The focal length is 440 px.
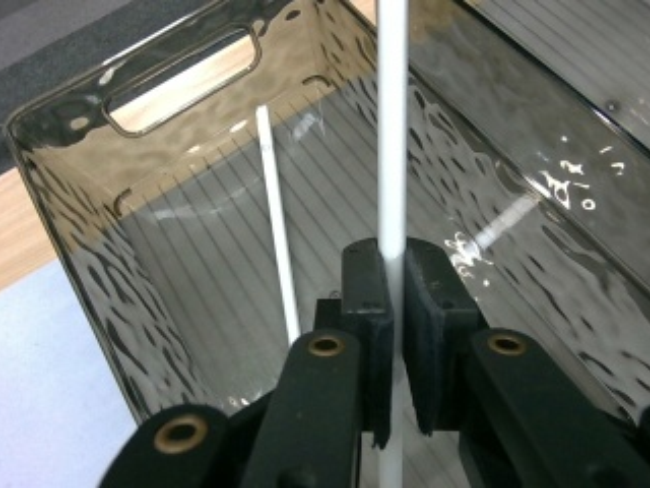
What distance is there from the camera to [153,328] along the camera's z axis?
19.9 centimetres

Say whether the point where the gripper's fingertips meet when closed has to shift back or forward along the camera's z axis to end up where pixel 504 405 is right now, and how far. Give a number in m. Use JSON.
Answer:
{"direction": "back", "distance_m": 0.057}

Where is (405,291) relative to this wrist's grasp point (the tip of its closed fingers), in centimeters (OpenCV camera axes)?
(0.0, 0.2, -2.3)

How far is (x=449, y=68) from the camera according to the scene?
222 mm

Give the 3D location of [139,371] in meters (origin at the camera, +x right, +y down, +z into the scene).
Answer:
(-0.064, 0.044, 0.157)

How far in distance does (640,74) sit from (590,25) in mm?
45

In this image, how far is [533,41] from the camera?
0.859ft

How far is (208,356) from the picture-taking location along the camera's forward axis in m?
0.22

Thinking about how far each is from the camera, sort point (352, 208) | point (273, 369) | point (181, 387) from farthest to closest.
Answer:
1. point (352, 208)
2. point (273, 369)
3. point (181, 387)

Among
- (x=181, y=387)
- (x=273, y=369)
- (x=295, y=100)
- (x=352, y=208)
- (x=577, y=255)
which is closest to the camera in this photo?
(x=577, y=255)

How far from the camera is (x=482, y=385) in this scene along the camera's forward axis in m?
0.06

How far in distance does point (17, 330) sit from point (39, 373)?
0.095 feet

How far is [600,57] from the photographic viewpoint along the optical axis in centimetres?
25.1

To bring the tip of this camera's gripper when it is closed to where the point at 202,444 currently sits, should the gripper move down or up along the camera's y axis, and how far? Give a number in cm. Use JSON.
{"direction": "down", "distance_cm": 1.7}

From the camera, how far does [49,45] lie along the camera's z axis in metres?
1.33

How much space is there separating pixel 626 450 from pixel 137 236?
0.25 meters

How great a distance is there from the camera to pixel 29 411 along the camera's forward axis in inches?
8.77

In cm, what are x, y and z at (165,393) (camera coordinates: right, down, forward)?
(-5.8, 5.5, 16.6)

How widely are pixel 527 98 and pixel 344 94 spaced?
4.39 inches

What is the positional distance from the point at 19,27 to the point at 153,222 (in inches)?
60.24

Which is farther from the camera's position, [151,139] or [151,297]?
[151,139]

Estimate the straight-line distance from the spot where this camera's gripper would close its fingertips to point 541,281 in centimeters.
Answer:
10.3

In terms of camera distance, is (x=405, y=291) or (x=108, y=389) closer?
(x=405, y=291)

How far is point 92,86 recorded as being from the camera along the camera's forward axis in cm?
20.6

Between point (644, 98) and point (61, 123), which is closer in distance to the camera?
point (61, 123)

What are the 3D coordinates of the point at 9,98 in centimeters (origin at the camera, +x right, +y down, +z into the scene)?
(-87.3, -40.3, 127.3)
